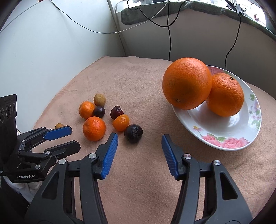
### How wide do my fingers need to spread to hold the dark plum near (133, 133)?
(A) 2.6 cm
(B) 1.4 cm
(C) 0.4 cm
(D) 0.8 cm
A

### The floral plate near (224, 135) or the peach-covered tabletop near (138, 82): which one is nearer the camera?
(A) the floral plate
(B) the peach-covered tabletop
A

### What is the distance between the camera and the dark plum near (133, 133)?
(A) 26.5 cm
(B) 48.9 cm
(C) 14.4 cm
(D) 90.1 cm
C

